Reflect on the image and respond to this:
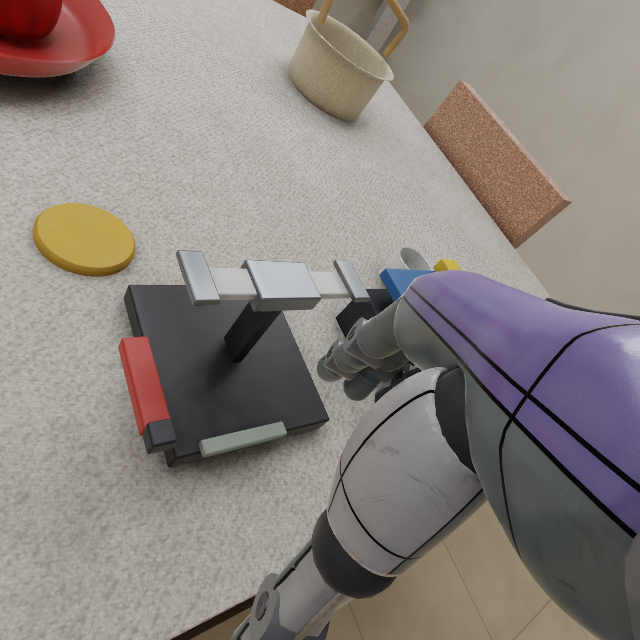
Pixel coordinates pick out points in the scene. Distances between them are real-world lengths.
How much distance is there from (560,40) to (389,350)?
3199 millimetres

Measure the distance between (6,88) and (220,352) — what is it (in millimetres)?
400

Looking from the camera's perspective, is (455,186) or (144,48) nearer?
(144,48)

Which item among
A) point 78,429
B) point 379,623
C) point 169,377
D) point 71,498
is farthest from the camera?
point 379,623

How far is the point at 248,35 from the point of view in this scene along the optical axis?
98.1 centimetres

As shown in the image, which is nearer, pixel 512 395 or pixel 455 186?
pixel 512 395

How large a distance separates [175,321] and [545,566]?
0.389 metres

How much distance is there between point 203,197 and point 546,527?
575mm

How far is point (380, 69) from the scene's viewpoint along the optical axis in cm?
99.9

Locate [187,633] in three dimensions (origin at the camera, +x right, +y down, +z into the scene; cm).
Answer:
(-10.7, 25.3, 35.7)

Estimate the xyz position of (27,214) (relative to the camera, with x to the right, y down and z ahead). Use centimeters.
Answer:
(-27.8, -10.0, 42.0)

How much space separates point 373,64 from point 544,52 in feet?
7.384

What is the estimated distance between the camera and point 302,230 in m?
0.650

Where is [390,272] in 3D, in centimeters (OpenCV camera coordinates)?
(8.1, -5.5, 51.1)

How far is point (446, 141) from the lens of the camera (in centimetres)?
124.8

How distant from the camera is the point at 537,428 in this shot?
6.3 cm

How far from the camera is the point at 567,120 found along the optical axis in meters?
2.545

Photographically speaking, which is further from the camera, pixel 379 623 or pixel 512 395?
pixel 379 623

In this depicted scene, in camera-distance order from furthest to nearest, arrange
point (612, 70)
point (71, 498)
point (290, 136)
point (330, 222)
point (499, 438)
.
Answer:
point (612, 70), point (290, 136), point (330, 222), point (71, 498), point (499, 438)

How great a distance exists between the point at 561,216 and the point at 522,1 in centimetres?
136.1

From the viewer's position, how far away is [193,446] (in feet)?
1.155

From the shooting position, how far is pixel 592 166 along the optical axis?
2.458m

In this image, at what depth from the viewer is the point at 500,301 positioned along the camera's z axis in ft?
0.312
